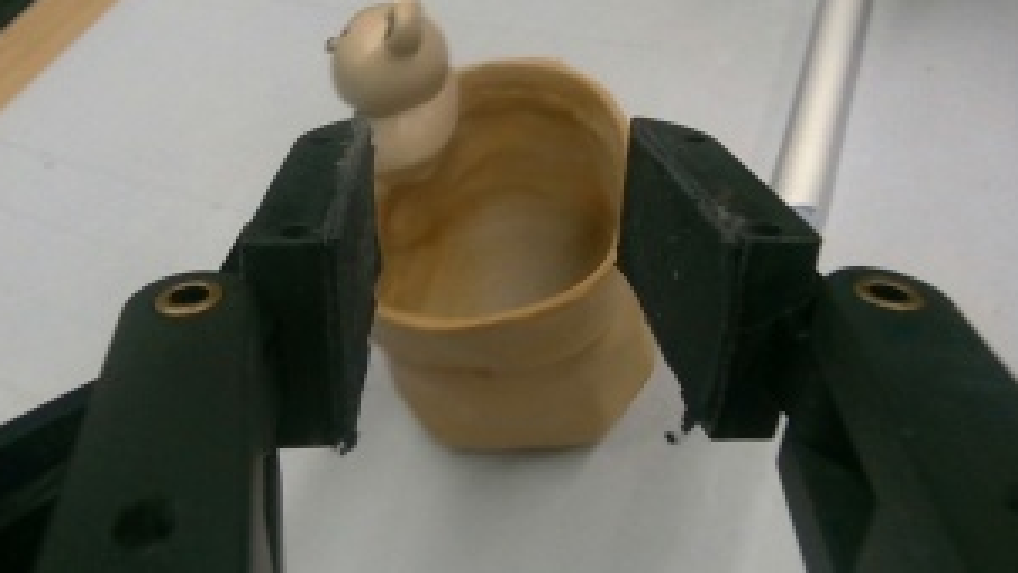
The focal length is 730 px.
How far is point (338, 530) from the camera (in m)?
0.198
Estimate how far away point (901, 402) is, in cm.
6.2
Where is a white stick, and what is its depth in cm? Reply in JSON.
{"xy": [807, 166], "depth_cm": 23.0}
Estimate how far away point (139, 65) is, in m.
0.355
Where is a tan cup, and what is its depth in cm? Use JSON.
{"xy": [507, 332], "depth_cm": 14.1}
